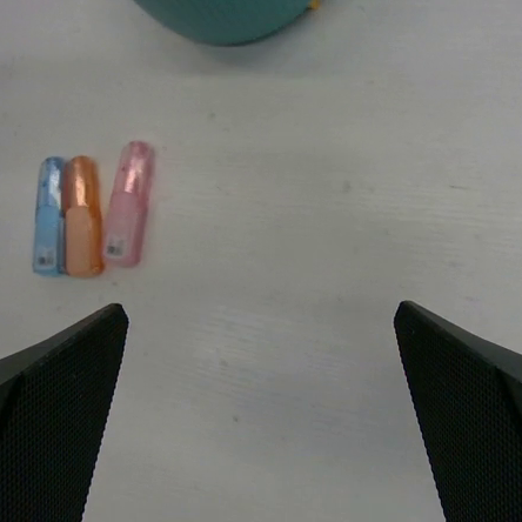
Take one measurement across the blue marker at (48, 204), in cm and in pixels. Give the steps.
Physical size ≈ 8.3 cm
Edge pixels: (48, 158), (48, 275)
Size in pixels = 275 - 158 = 117 px
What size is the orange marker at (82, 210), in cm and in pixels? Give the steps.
Physical size ≈ 8.4 cm
Edge pixels: (81, 156), (84, 276)
Size in pixels = √((84 - 81)² + (276 - 156)²) = 120 px
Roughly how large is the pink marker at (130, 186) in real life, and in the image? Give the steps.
Physical size ≈ 8.3 cm
Edge pixels: (118, 265), (137, 142)
Size in pixels = √((137 - 118)² + (265 - 142)²) = 124 px
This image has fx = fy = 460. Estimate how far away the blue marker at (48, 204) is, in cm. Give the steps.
Depth = focal length · physical size / size in pixels = 460 · 8.3 / 117 = 32.6 cm
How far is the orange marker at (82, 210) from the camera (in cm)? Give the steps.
Depth = focal length · physical size / size in pixels = 460 · 8.4 / 120 = 32.2 cm
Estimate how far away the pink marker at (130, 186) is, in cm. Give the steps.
Depth = focal length · physical size / size in pixels = 460 · 8.3 / 124 = 30.8 cm
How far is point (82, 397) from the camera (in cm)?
11.1
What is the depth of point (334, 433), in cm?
27.6
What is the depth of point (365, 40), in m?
0.279
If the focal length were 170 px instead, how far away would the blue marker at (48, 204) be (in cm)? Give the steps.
Depth = focal length · physical size / size in pixels = 170 · 8.3 / 117 = 12.1 cm
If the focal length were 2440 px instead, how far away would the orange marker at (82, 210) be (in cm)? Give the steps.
Depth = focal length · physical size / size in pixels = 2440 · 8.4 / 120 = 170.8 cm
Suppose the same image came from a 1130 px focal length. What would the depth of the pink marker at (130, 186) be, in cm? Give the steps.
Depth = focal length · physical size / size in pixels = 1130 · 8.3 / 124 = 75.6 cm
